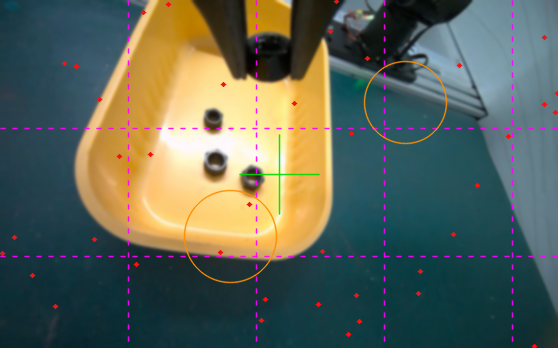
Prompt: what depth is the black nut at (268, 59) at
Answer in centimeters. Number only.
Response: 7.3

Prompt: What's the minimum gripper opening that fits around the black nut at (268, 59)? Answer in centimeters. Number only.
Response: 1.8

